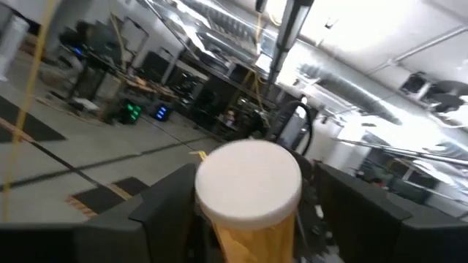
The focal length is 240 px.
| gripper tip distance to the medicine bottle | 2.1 centimeters |
